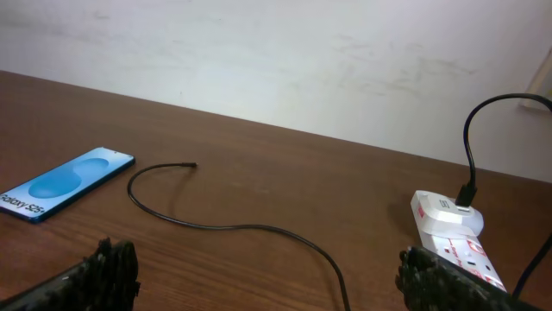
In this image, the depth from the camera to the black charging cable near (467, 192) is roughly 335 mm.
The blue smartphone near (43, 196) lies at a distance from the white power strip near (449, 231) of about 492 mm.
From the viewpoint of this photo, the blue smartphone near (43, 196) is 338 mm away.
